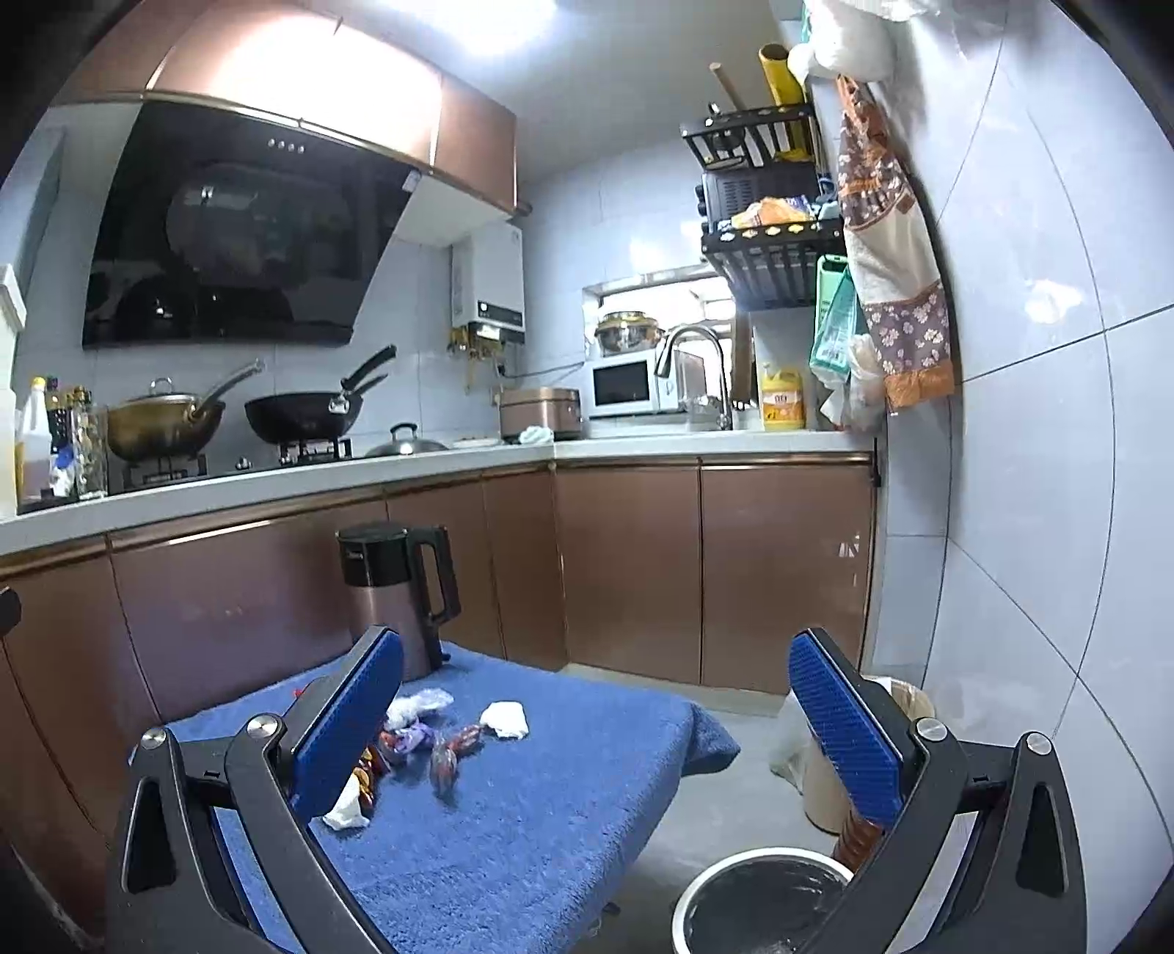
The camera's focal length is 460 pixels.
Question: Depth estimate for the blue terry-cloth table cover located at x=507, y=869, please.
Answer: approximately 28.6 centimetres

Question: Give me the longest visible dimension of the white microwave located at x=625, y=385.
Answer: approximately 48.9 centimetres

